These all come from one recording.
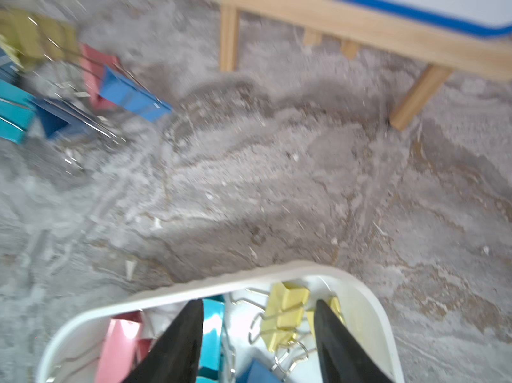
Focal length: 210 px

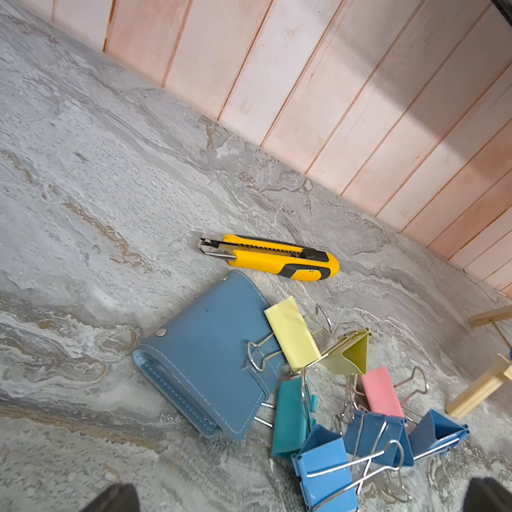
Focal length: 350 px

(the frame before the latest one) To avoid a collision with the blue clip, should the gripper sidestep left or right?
Right.
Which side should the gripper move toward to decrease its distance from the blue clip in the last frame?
Right.
